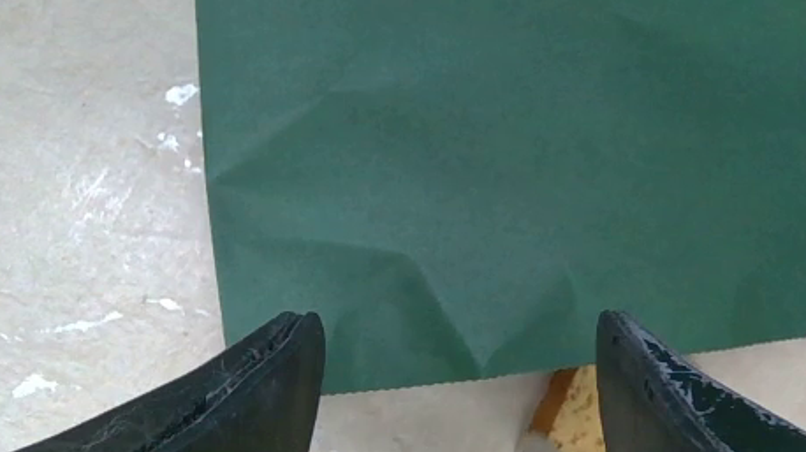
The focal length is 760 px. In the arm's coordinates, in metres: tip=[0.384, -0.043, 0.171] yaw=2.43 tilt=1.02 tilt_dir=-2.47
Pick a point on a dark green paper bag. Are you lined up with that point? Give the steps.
Dark green paper bag: pixel (548, 123)
Spot straight below the gripper: (358, 319)
Offset right in the image ≈ 0.049 m
Offset up in the image ≈ 0.063 m
Image right, in the arm's axes = (cos(yaw), sin(yaw)) = (cos(2.43), sin(2.43)) = (-0.757, 0.653)
Image up, in the arm's axes = (-sin(yaw), cos(yaw)) = (-0.653, -0.757)
Move = offset right · image right + offset up · image up = 0.049 · (-0.757, 0.653) + 0.063 · (-0.653, -0.757) = (-0.078, -0.016) m
Goal = tip + move = (0.384, -0.043) + (-0.078, -0.016) = (0.306, -0.059) m
Length of the move = √((-0.078)² + (-0.016)²) = 0.080 m
Lined up (within 0.02 m)? 0.080 ≥ 0.02, so no
